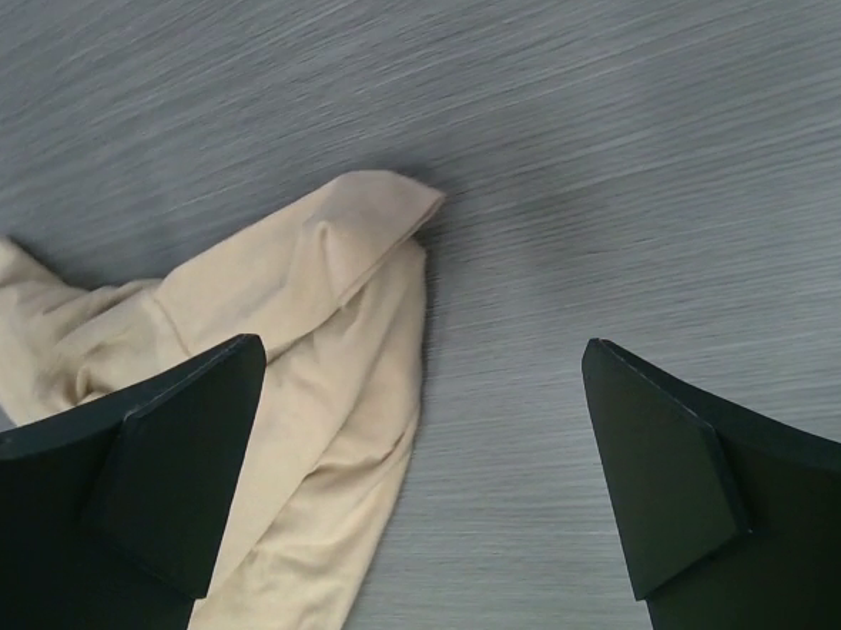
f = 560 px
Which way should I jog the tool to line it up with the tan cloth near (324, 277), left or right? My answer: left.
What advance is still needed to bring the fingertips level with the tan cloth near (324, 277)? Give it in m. About 0.078 m, forward only.
